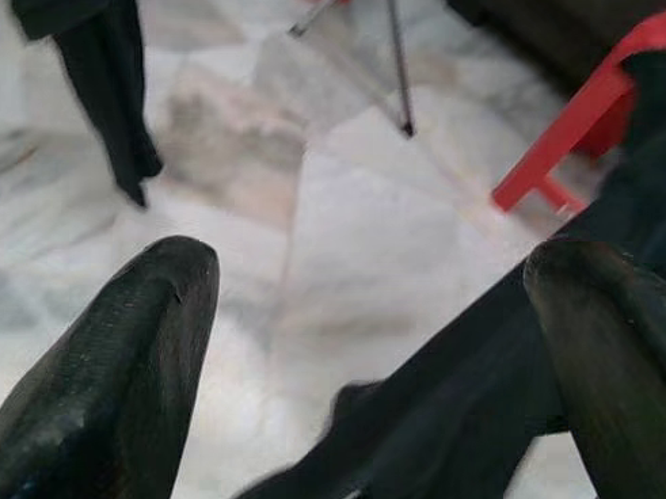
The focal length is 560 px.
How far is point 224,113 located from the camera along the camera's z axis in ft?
3.778

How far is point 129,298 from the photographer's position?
7.1cm

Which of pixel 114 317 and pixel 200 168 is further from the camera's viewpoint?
pixel 200 168

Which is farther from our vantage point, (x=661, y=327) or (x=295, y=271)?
(x=295, y=271)

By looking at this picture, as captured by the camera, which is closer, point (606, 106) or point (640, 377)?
point (640, 377)

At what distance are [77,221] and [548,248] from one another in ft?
3.279

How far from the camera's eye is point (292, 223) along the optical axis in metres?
1.017

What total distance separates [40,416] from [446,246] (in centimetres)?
100.1

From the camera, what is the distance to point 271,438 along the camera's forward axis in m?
0.822

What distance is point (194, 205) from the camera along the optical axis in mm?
1013

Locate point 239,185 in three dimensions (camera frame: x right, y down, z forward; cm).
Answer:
(-17.9, -12.4, 105.0)

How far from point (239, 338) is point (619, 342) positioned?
2.794 feet

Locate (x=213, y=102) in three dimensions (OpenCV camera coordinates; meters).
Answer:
(-0.256, -0.316, 1.166)

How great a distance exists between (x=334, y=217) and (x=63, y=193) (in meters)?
0.498

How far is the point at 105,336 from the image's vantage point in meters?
0.065

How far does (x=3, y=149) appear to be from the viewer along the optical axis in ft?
3.400

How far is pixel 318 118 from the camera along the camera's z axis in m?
1.173

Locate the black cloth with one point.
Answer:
(464, 411)
